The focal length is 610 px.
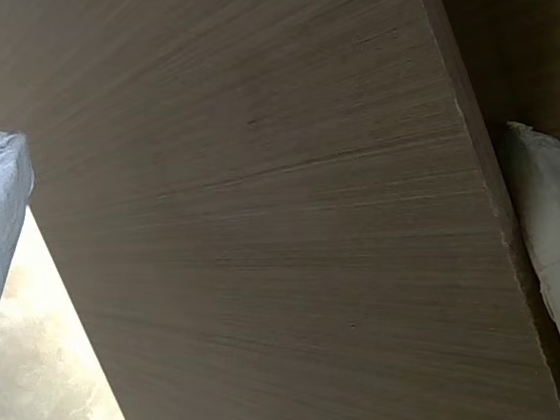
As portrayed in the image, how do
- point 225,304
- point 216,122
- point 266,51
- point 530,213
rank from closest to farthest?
1. point 530,213
2. point 266,51
3. point 216,122
4. point 225,304

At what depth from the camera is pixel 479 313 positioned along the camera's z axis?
0.406 ft

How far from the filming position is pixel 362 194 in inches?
5.20

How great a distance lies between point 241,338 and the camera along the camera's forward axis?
0.194 meters

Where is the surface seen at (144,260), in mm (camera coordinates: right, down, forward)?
(-51, 19, 224)

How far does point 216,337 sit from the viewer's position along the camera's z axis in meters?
0.206

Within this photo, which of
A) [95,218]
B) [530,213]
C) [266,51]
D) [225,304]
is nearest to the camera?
[530,213]

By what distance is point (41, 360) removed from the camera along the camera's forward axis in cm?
50.9

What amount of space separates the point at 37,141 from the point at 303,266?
0.500ft

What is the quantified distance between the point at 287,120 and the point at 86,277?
17.2 centimetres

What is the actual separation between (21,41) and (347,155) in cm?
15.9

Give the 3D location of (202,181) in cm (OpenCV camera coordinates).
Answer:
(-2.3, -0.8, 17.5)

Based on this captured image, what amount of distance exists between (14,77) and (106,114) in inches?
2.83

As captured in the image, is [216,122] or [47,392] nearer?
[216,122]

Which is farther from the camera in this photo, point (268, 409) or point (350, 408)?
point (268, 409)

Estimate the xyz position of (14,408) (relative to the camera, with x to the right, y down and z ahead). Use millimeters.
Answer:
(-220, 164, 492)

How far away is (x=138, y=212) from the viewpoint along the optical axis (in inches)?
8.30

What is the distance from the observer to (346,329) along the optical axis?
154mm

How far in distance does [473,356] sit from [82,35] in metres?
0.149

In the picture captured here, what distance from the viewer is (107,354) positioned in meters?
0.297

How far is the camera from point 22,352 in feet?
1.639

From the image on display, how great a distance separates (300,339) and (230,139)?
2.29 inches
